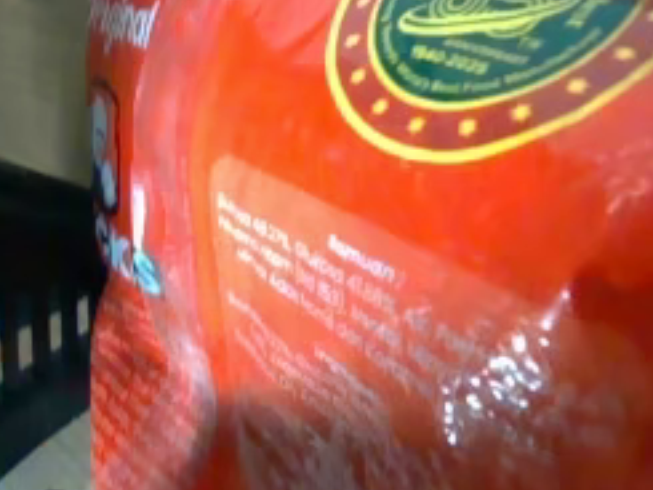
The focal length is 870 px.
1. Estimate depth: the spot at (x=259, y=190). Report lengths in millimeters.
Looks like 89mm.
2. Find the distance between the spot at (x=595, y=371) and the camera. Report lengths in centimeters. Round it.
About 6cm.
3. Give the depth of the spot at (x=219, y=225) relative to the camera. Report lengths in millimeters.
Looks like 94mm.
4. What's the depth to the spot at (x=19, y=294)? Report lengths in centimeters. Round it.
Around 12cm.
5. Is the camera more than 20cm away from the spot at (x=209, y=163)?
nope
